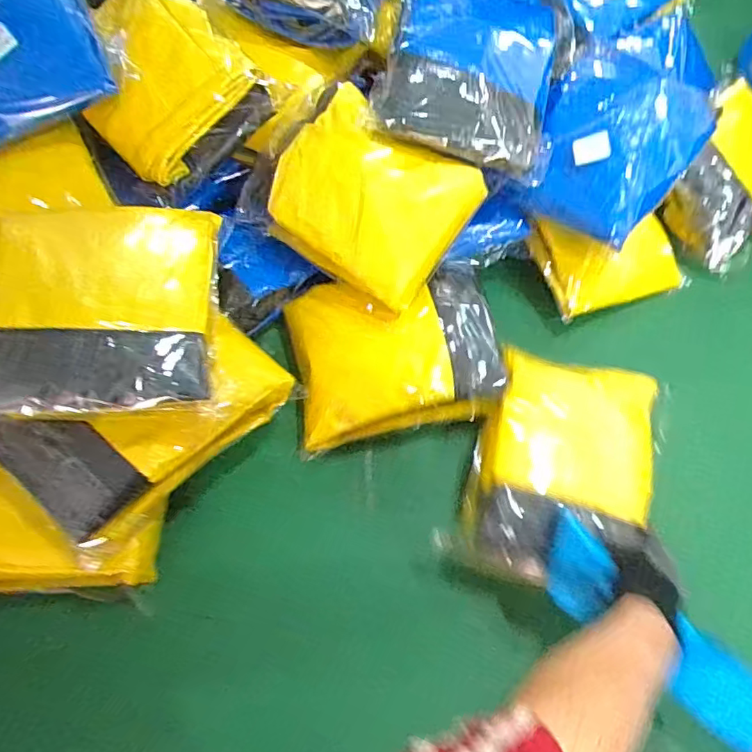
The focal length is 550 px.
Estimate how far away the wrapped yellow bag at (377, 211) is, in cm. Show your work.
Opposite edges: (288, 145), (446, 250)
Physical size: about 23.0 cm
Size in the image = sqrt((446 - 288)^2 + (250 - 145)^2) = 190 px
Distance = focal length * physical size / size in the image = 550 * 23.0 / 190 = 66.6 cm
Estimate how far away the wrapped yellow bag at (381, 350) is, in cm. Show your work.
Opposite edges: (298, 371), (494, 328)
Physical size: about 24.3 cm
Size in the image = sqrt((494 - 298)^2 + (371 - 328)^2) = 201 px
Distance = focal length * physical size / size in the image = 550 * 24.3 / 201 = 66.5 cm
